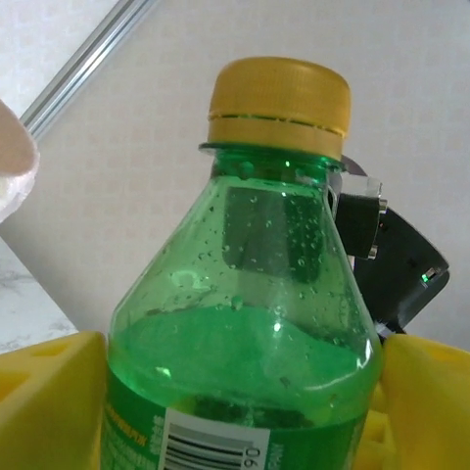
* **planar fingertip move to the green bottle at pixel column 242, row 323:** 0.0 centimetres left, then 1.6 centimetres up
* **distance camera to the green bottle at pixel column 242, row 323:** 8.2 centimetres
